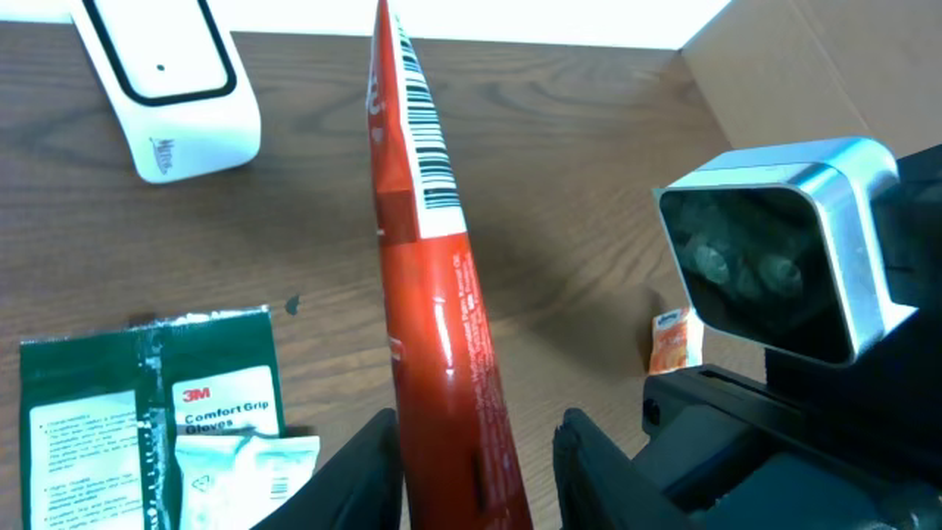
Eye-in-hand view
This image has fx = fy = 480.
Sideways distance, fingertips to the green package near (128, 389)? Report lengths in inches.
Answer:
Left: 8.5 inches.
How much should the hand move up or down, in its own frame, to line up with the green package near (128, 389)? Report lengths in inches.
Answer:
Down: 5.0 inches.
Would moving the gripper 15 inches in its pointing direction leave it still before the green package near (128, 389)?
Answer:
No.
